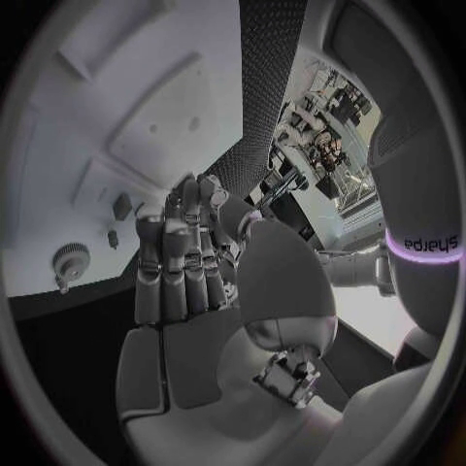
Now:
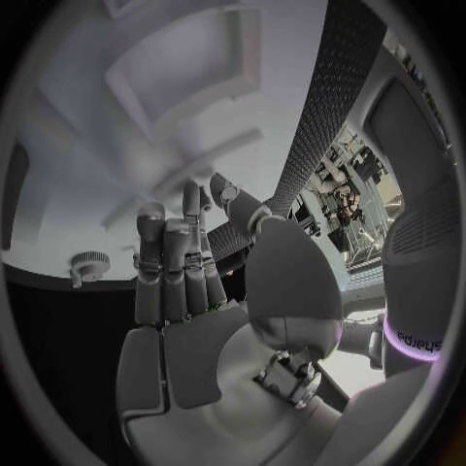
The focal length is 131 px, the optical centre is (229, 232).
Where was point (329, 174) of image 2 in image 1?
[307, 124]
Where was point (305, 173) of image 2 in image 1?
[271, 107]
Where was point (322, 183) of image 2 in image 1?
[302, 135]
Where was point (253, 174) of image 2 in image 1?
[209, 107]
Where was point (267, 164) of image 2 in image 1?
[221, 94]
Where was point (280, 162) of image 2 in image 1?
[236, 92]
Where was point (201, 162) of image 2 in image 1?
[147, 102]
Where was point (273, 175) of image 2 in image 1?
[233, 109]
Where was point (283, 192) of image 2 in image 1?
[254, 133]
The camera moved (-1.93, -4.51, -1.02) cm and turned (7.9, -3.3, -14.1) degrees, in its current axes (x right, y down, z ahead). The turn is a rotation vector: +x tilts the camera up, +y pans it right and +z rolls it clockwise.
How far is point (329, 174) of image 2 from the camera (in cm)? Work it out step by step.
In image 1: (307, 124)
Lens distortion: too large to triangulate
Depth ~ 194.7 cm
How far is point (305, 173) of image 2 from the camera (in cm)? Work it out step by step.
In image 1: (271, 107)
Lens distortion: too large to triangulate
Depth ~ 24.4 cm
